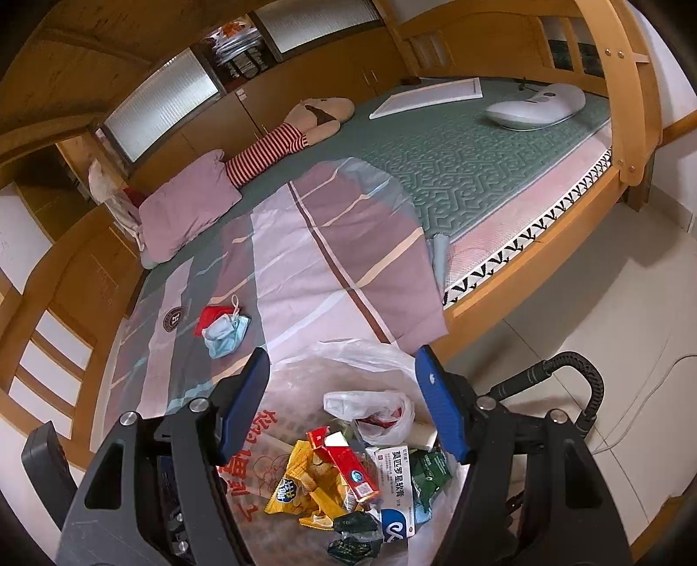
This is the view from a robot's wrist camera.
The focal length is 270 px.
(1) Is the point at (317, 273) more distant from the camera than 77 cm?
Options: No | Yes
Solution: No
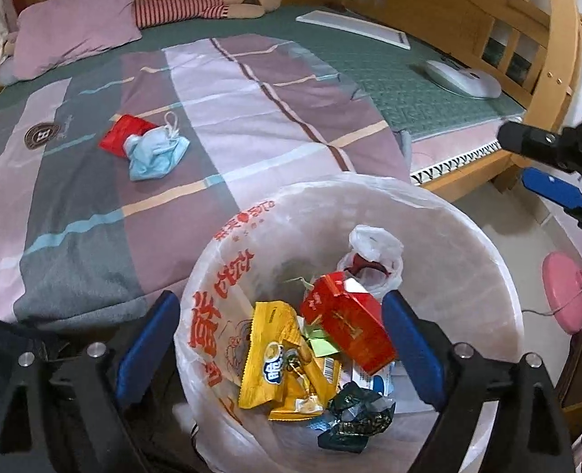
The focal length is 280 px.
(2) Is the point at (336, 303) more distant from the camera than 50 cm?
Options: Yes | No
Solution: No
